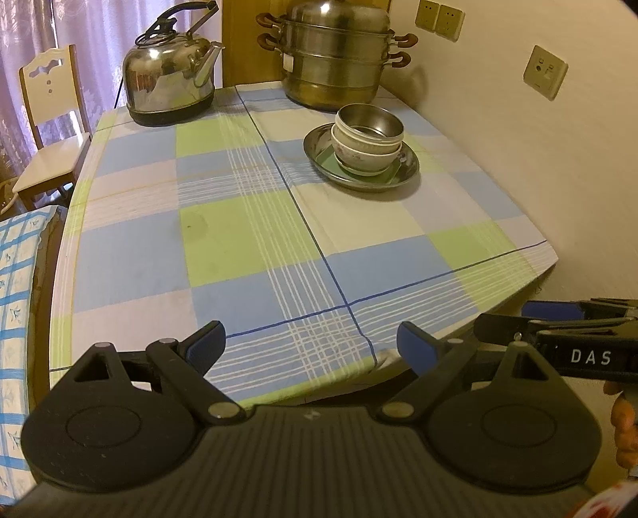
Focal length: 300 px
<question>quick q: the point at (116, 88) farther from cam than the point at (256, 277)? Write 1 for yes and 0 for no.</question>
<answer>1</answer>
<question>Assess if the point at (141, 143) is at a larger distance from the camera than the point at (394, 305). Write 1 for yes and 0 for no.</question>
<answer>1</answer>
<question>Report the depth value at the point at (387, 28). Use a full sentence.</question>
<answer>The image puts the point at (387, 28) at a depth of 531 mm.</answer>
<question>Along the viewing direction, how far away is the point at (469, 263)? Use a full sentence.</question>
<answer>In this image, the depth of the point at (469, 263) is roughly 409 mm.</answer>
